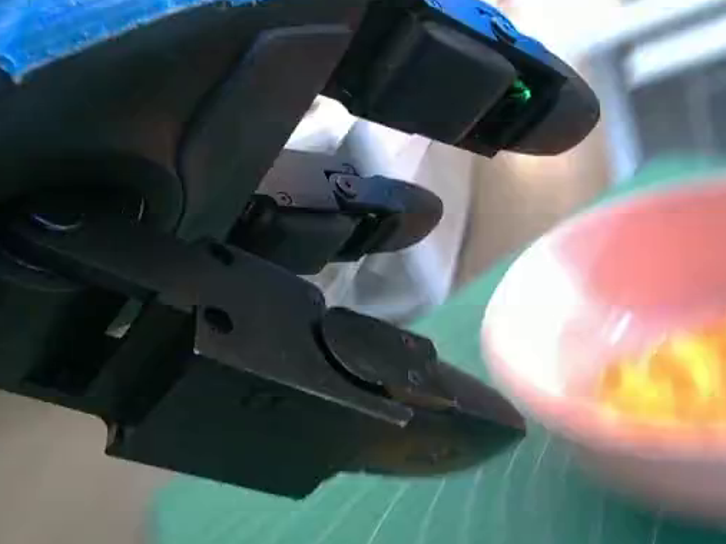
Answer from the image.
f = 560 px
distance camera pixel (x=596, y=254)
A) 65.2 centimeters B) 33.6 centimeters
B) 33.6 centimeters

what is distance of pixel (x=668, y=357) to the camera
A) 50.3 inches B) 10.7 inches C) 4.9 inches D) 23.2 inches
B) 10.7 inches

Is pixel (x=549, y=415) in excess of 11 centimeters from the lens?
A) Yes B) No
A) Yes

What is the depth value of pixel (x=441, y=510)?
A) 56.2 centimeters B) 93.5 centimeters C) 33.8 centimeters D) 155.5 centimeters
C) 33.8 centimeters

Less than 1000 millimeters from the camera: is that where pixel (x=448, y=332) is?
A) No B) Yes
B) Yes

